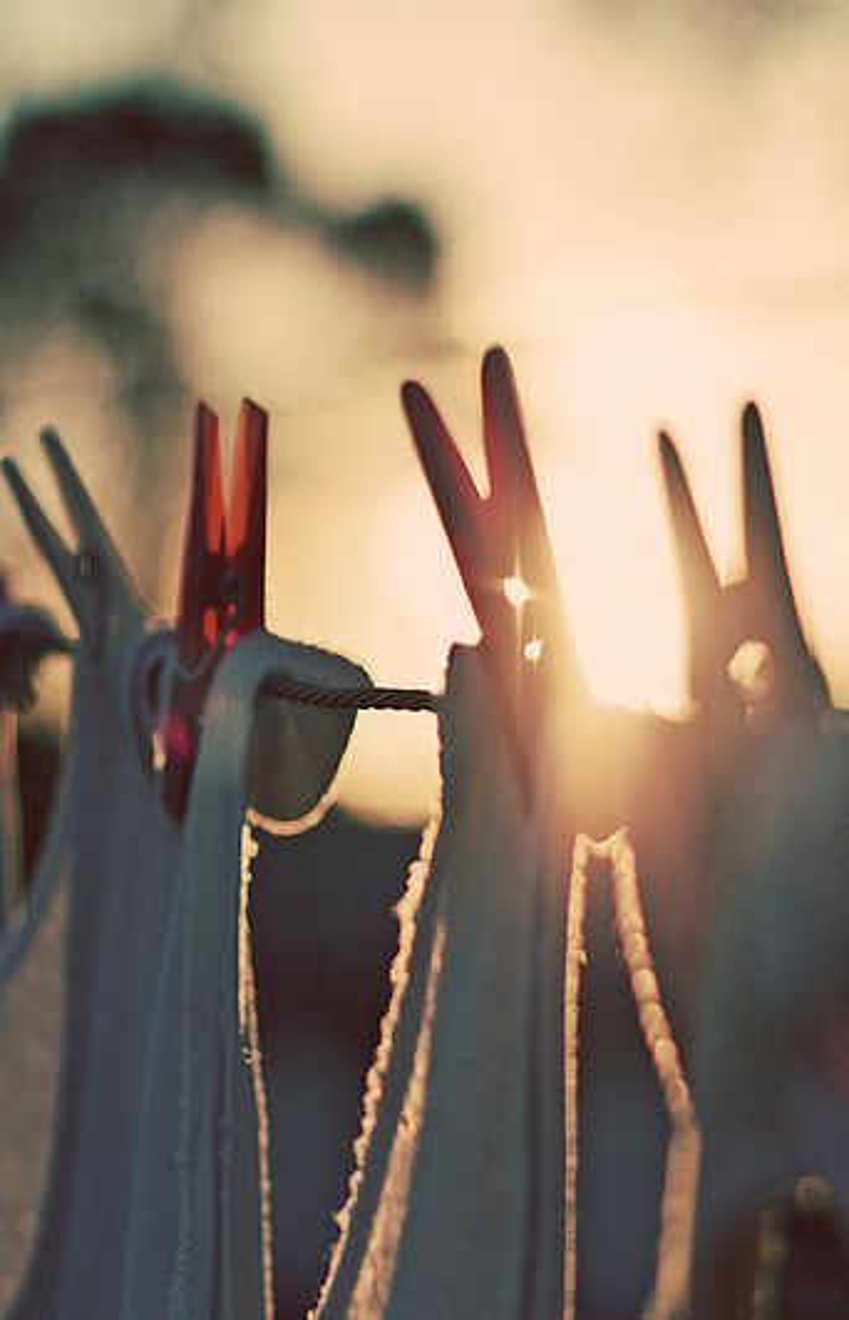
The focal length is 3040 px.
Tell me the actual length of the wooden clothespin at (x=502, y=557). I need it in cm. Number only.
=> 7.0
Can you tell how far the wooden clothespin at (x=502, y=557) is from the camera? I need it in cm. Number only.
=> 49.2
